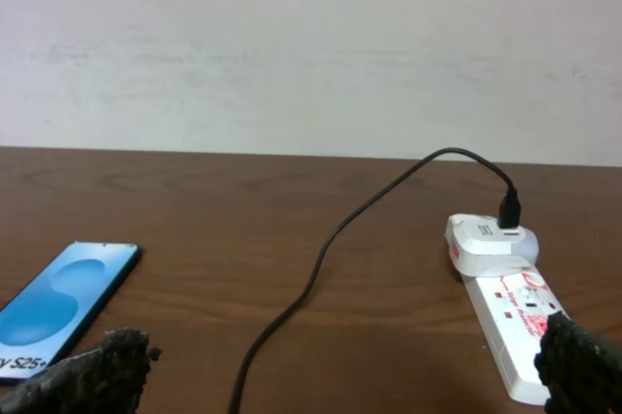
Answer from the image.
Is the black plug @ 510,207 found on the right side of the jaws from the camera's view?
yes
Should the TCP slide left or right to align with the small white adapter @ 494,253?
right
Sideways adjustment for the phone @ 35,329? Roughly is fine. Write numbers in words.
left twenty-three centimetres
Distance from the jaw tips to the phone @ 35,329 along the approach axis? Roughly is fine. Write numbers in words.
sixteen centimetres
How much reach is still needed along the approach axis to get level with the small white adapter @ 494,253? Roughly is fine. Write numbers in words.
twenty-two centimetres
